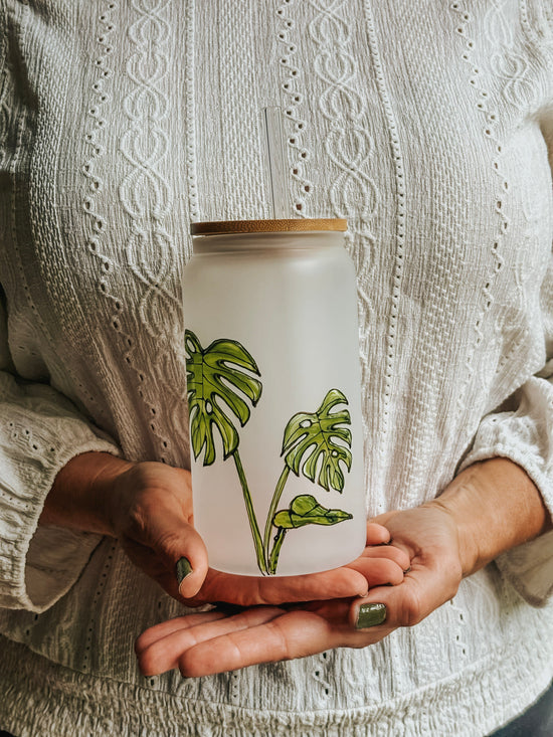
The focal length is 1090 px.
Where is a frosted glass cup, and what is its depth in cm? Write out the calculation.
Position in the image: (273, 397)
Edges: (264, 222), (283, 572)
Span in the image = √((283 − 264)² + (572 − 222)²) = 351 px
True span ≈ 14.8 cm
Depth = focal length × true span / span in the image = 1090 × 14.8 / 351 = 46.0 cm
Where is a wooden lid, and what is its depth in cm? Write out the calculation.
Position in the image: (268, 225)
Edges: (190, 229), (347, 223)
Span in the image = √((347 − 190)² + (229 − 223)²) = 157 px
True span ≈ 6.3 cm
Depth = focal length × true span / span in the image = 1090 × 6.3 / 157 = 43.7 cm
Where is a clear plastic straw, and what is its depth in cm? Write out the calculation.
Position in the image: (275, 160)
Edges: (271, 108), (280, 219)
Span in the image = √((280 − 271)² + (219 − 108)²) = 111 px
True span ≈ 4.9 cm
Depth = focal length × true span / span in the image = 1090 × 4.9 / 111 = 48.1 cm
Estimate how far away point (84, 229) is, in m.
0.551
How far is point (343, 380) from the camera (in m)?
0.466
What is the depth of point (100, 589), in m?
0.600
